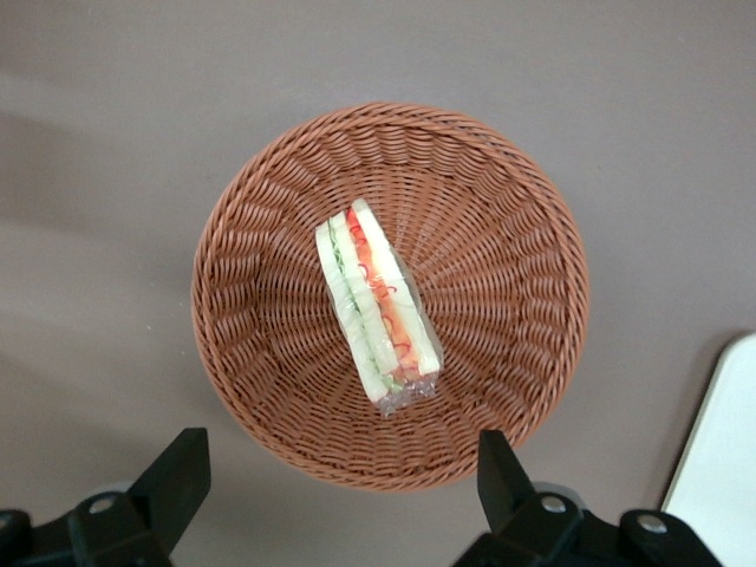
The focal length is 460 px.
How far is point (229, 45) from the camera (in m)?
0.354
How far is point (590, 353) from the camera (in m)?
0.397
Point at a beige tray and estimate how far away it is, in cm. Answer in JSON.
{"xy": [727, 462], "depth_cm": 41.3}
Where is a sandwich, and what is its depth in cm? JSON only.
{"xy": [376, 310], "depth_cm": 28.8}
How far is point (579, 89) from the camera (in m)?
0.360
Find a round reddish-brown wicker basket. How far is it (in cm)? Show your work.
Position in the image: (273, 213)
Endpoints: (222, 398), (557, 194)
Size in the image = sqrt((557 - 222)**2 + (398 - 194)**2) = 392 px
True size ~ 28.8 cm
Depth = focal length * true size / size in the image = 460 * 28.8 / 392 = 33.8 cm
